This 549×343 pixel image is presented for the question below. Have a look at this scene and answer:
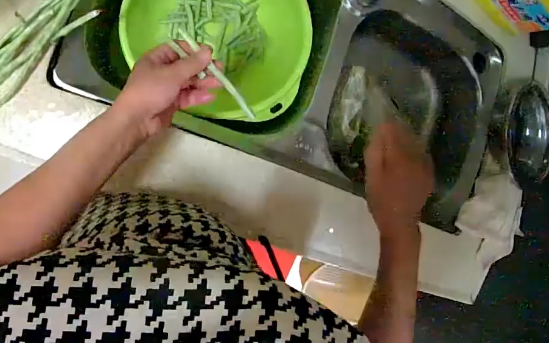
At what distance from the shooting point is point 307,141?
577 mm

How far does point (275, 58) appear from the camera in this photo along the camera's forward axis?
686 mm

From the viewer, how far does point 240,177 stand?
514 millimetres

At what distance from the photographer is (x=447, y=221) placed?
64.1cm

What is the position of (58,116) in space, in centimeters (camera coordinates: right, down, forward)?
(-28.8, -7.8, 44.0)

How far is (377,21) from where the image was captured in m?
0.614

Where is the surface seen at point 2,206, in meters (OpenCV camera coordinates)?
(-0.247, 0.032, 0.275)

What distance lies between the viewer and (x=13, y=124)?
42.0 centimetres

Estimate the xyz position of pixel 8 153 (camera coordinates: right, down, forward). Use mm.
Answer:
(-375, -29, 433)

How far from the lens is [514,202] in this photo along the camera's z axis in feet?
2.067

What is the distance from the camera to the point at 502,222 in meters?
0.637

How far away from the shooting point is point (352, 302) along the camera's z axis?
2.012ft
